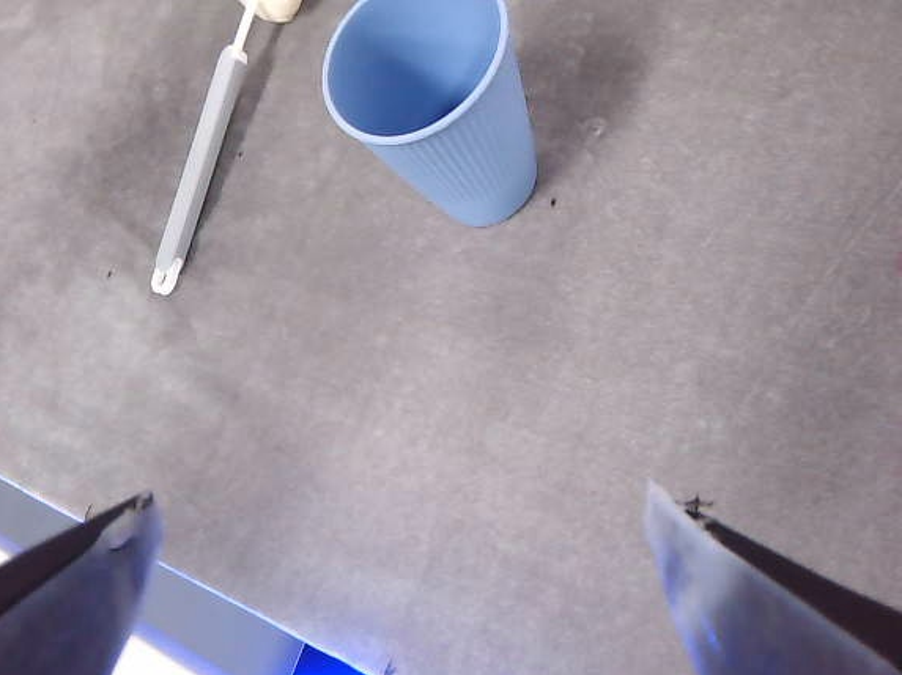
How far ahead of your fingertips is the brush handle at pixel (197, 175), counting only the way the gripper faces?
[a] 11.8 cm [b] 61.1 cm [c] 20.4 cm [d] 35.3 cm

[d]

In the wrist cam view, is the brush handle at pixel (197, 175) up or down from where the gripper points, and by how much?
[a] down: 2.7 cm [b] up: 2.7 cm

[b]

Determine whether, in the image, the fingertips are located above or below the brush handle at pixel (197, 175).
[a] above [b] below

[b]

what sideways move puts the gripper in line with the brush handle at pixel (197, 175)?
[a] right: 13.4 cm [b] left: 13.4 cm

[b]

